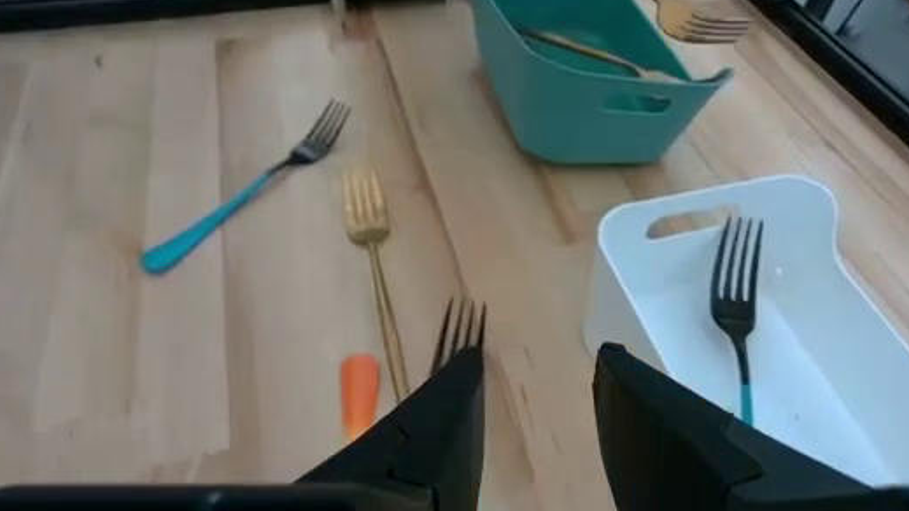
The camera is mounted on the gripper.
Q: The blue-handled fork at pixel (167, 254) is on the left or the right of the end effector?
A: left
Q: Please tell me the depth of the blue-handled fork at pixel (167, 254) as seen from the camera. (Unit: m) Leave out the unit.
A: 0.342
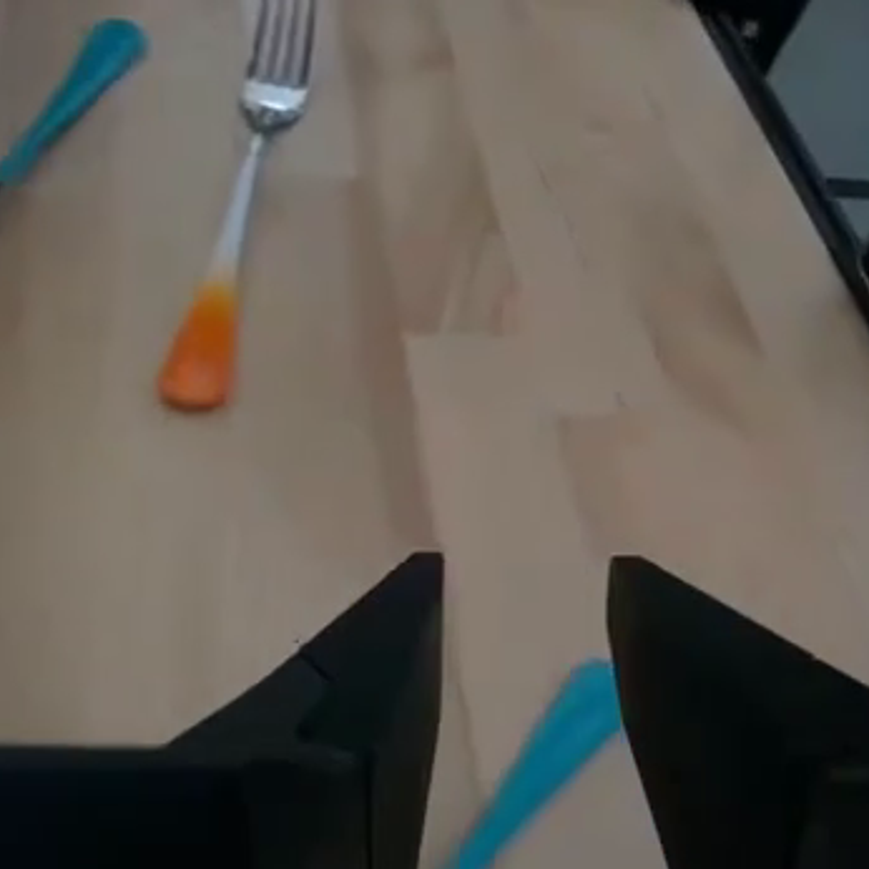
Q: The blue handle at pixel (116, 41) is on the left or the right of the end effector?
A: left
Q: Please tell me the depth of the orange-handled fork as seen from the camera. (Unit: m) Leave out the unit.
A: 0.251
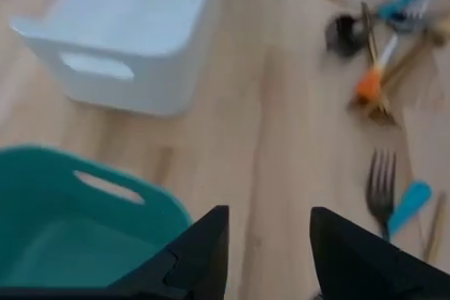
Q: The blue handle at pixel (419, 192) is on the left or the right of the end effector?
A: right
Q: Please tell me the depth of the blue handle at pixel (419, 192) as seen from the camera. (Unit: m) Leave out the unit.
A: 0.291
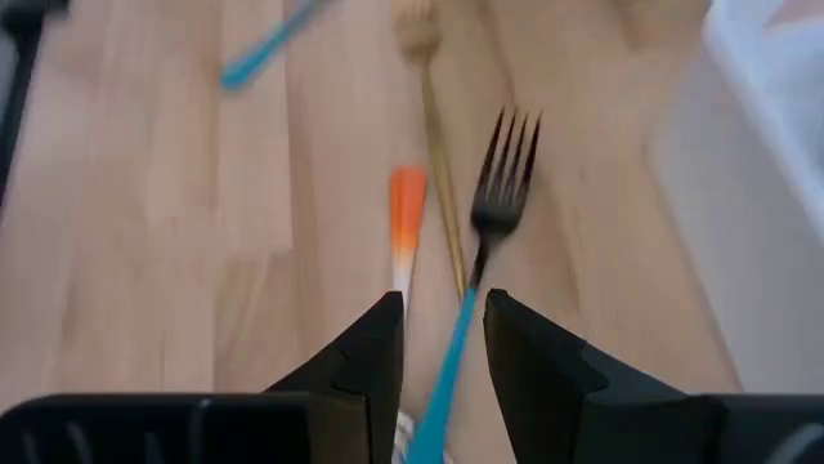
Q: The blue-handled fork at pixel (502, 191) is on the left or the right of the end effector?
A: right
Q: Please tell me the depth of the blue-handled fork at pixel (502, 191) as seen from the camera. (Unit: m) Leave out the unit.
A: 0.222
